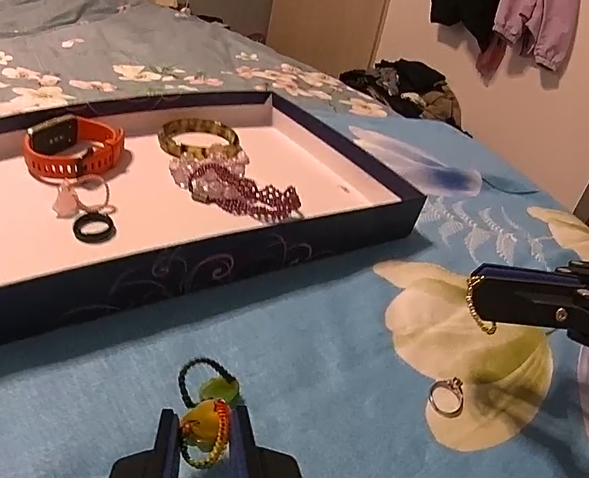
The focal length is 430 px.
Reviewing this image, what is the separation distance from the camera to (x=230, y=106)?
0.360 m

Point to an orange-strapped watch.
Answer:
(73,150)

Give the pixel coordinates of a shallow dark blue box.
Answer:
(59, 316)

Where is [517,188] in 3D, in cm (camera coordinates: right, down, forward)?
(26.8, -6.9, 45.8)

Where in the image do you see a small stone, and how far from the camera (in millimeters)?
[446, 397], 183 millimeters

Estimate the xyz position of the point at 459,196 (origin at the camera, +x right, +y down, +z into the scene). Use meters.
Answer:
(0.155, -0.043, 0.379)

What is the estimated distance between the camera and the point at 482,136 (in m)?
1.632

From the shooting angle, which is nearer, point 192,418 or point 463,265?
point 192,418

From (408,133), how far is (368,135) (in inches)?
3.37

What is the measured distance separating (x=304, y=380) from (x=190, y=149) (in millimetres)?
189

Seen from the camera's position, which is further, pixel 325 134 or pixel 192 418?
pixel 325 134

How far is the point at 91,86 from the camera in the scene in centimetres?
60.5

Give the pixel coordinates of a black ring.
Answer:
(96, 227)

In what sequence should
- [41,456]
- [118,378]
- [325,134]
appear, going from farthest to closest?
[325,134], [118,378], [41,456]

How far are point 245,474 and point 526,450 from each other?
0.162 metres

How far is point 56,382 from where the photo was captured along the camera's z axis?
0.445 feet

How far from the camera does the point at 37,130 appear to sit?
0.803 ft

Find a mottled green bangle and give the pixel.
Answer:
(198,138)

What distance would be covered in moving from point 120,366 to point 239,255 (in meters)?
0.075

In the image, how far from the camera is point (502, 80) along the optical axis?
4.897ft

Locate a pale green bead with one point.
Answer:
(210, 388)

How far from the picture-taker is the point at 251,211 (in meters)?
0.259

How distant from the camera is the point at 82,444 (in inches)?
4.71
